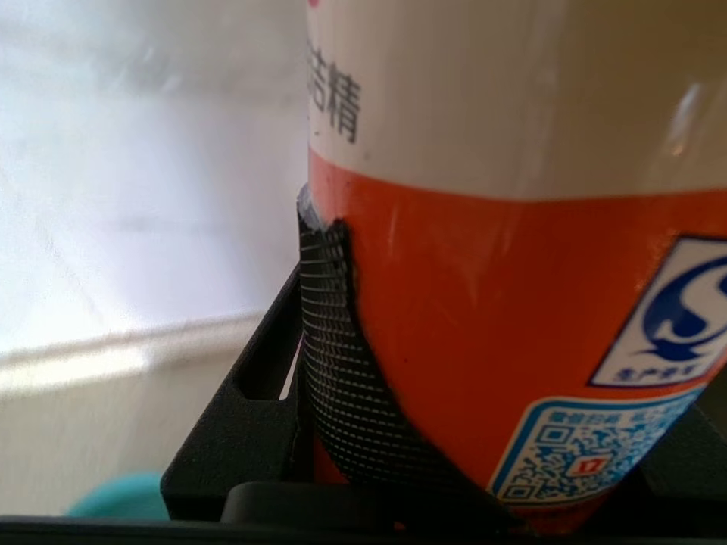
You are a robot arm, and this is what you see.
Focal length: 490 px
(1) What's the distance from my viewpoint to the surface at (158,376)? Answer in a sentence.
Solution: The distance from the camera to the surface at (158,376) is 0.537 m.
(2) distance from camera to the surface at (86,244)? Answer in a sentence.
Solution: The range from the camera to the surface at (86,244) is 0.415 m.
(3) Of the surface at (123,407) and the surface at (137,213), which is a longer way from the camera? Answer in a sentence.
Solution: Comparing the surface at (123,407) with the surface at (137,213), the object at greater depth is the surface at (123,407).
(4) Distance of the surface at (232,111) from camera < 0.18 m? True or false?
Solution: false
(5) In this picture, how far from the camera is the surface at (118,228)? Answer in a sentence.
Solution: The surface at (118,228) is at a depth of 0.412 m.
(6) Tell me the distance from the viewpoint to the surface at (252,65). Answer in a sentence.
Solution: The image puts the surface at (252,65) at a depth of 0.349 m.
